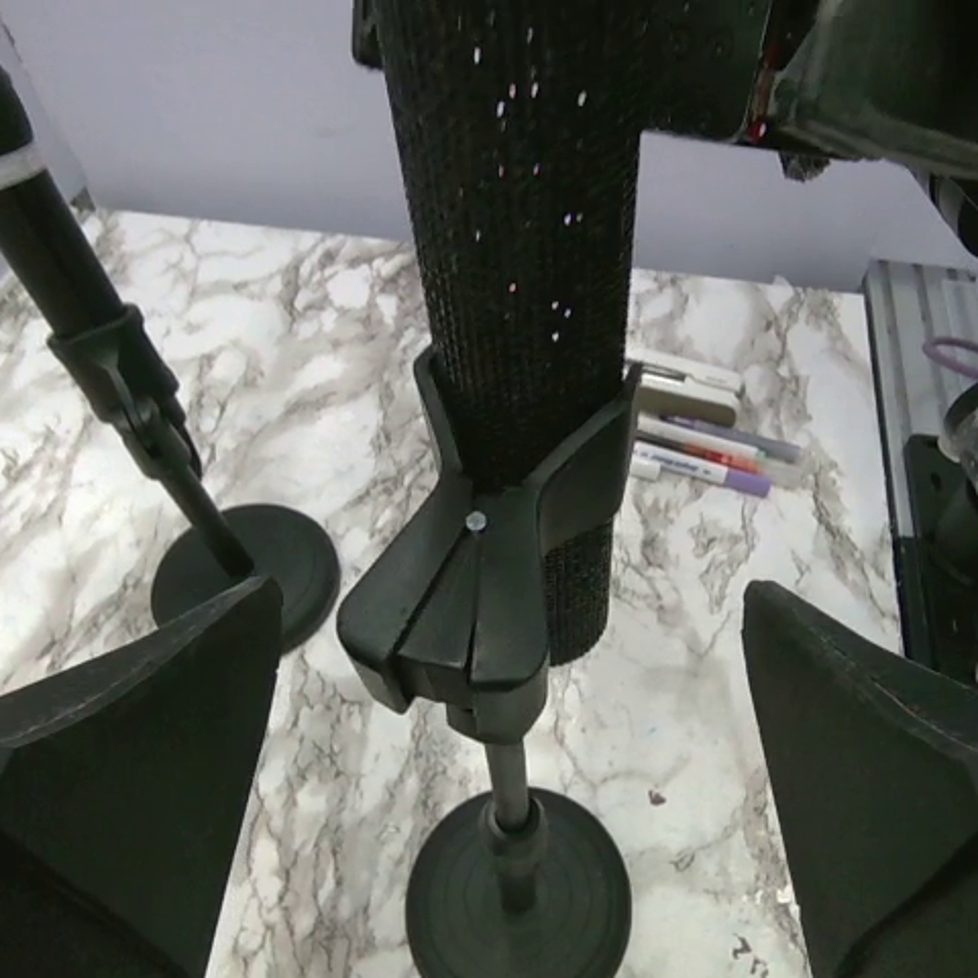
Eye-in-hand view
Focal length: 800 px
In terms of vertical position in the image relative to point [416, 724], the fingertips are further up.
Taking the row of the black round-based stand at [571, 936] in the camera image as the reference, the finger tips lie above it.
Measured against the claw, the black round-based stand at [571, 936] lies right.
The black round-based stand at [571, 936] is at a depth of 0.37m.
